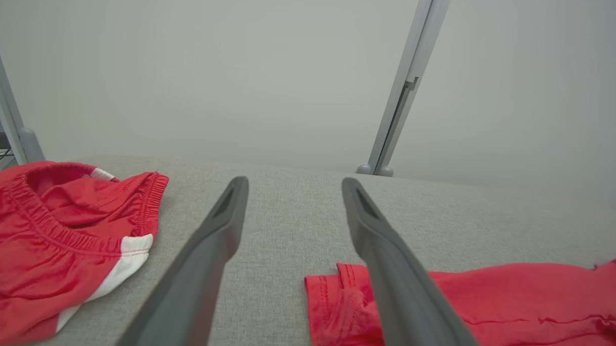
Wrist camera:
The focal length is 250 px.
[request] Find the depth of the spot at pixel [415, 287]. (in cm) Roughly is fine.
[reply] 6 centimetres
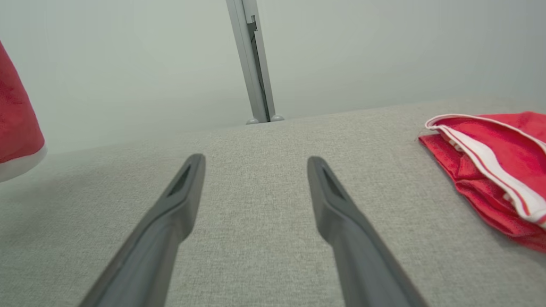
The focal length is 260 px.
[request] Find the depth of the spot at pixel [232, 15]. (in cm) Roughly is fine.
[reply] 59 centimetres
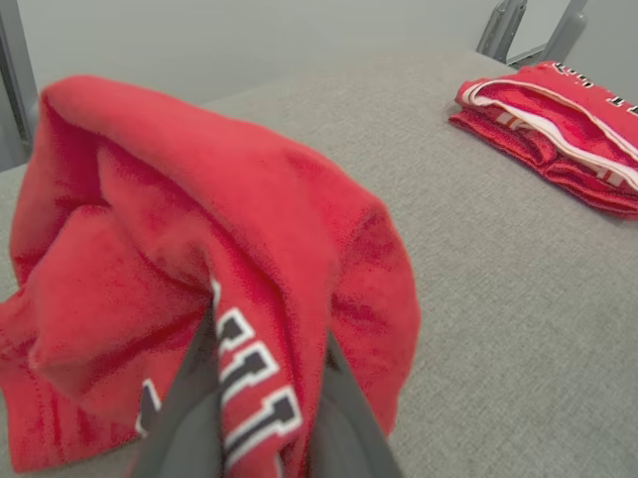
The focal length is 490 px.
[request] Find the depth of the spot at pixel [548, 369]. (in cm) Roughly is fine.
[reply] 25 centimetres
